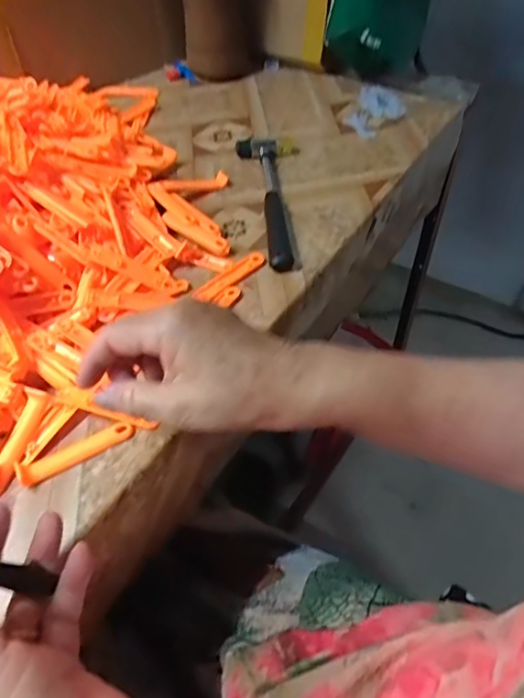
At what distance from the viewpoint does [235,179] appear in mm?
582

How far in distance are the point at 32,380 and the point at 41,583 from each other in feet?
0.561

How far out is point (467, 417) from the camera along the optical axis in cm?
28.8

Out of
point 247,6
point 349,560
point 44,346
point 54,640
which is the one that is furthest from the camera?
point 349,560

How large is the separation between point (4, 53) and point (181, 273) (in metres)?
0.416

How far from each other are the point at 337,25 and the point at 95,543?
2.316ft

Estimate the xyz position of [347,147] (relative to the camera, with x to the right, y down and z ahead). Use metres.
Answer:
(0.106, -0.250, 0.641)

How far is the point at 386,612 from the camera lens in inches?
15.38

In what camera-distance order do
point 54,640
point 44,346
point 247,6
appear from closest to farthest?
point 54,640, point 44,346, point 247,6

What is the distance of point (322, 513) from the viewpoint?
108.5cm

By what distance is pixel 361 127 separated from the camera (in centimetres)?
67.8

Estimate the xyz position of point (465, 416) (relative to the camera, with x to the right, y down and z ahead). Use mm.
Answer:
(114, 38, 288)

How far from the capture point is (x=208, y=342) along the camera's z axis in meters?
0.271

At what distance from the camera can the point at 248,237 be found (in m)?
0.508

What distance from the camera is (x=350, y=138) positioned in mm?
655

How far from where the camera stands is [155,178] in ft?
1.763

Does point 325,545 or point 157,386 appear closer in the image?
point 157,386

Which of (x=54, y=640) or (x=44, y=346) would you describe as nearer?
(x=54, y=640)

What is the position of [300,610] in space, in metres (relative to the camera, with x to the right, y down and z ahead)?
(0.030, 0.206, 0.407)

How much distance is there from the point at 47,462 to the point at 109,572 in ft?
0.287

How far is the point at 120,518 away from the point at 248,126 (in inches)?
20.89

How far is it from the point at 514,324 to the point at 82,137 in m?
1.376

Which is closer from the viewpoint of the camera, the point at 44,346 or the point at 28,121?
the point at 44,346
